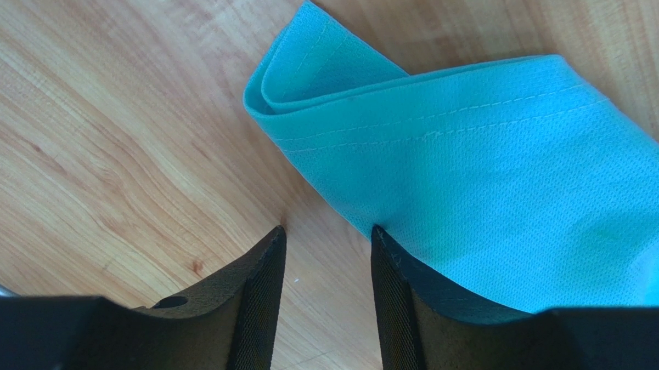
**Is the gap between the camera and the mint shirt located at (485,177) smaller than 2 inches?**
No

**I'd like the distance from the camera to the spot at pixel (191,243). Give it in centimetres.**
15.6 centimetres

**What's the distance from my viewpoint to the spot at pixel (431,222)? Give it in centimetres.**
14.1 centimetres

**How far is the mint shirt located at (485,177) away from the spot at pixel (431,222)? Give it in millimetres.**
27 millimetres

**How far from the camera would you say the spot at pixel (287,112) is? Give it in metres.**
0.118 metres

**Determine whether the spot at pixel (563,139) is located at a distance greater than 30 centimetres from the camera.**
No

